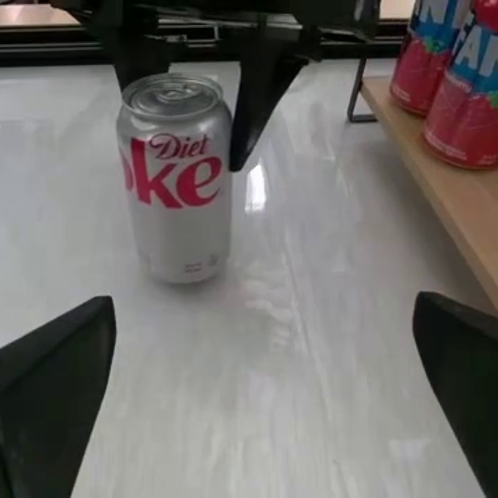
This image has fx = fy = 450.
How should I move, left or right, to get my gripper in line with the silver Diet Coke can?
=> Left.
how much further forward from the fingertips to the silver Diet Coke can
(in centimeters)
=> About 14.2 cm.
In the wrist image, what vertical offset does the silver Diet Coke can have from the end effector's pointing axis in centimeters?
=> Up by 0.6 cm.
